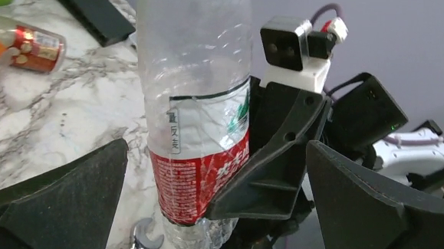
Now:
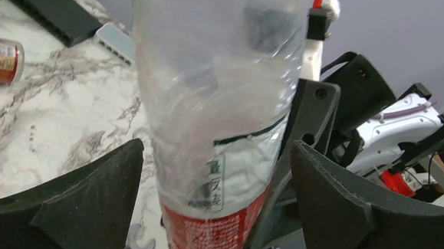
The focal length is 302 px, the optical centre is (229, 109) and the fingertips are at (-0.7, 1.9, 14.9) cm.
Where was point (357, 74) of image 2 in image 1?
[368, 95]
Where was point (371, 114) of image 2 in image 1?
[383, 134]
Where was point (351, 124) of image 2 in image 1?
[363, 141]
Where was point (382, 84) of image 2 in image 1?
[391, 105]
